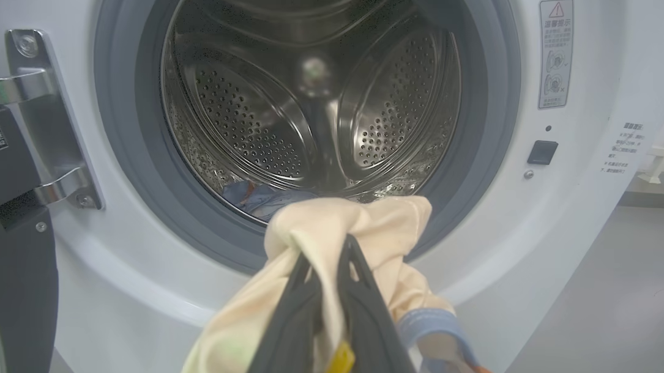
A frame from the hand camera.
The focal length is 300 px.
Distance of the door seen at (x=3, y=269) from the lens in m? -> 0.191 m.
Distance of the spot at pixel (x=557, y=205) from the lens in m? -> 0.290 m.
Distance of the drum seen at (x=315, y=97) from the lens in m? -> 0.602 m.
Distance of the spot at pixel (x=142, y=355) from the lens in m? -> 0.366 m.
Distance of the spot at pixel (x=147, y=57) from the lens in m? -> 0.242 m.
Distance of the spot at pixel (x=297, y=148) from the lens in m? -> 0.654 m.
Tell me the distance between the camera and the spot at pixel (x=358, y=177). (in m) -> 0.693 m.
